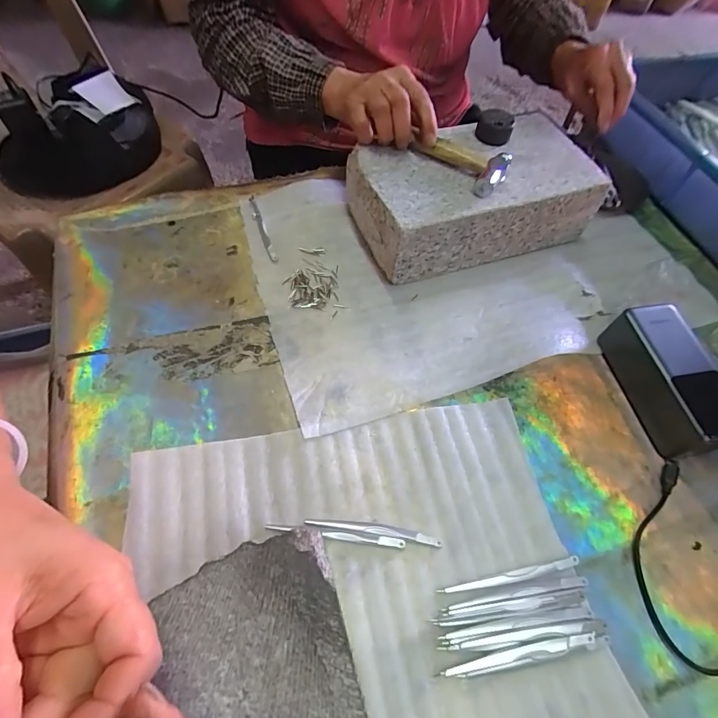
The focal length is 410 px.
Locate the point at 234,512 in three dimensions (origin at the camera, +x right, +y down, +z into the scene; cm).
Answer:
(-9.5, 11.6, 31.0)

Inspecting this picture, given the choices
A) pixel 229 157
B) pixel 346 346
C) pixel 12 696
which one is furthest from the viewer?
pixel 229 157

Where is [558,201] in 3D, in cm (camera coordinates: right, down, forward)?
(20.4, -16.1, 41.7)

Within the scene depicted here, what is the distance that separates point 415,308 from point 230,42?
0.401m

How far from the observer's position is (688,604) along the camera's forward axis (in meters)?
0.297

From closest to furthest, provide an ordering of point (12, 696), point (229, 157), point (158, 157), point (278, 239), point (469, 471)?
point (12, 696) < point (469, 471) < point (278, 239) < point (158, 157) < point (229, 157)

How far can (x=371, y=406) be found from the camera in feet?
1.174

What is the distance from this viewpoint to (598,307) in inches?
16.79

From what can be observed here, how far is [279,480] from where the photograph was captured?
1.068 feet

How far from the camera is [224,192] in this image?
485mm

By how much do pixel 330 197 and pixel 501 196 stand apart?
0.669 feet

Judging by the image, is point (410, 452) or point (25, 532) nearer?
point (25, 532)

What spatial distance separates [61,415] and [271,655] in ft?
0.846

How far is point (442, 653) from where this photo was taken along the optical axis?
271 mm

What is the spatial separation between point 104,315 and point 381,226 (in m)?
0.283

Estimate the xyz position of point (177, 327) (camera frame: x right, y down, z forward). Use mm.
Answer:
(-174, -30, 392)

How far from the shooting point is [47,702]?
16.1 centimetres

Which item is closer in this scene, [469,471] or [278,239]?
[469,471]

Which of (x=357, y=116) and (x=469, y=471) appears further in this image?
(x=357, y=116)

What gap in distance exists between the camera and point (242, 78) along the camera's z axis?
50.5 cm

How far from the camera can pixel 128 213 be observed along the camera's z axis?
0.465 metres

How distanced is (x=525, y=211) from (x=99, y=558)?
43.2cm

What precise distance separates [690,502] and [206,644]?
37.4 centimetres
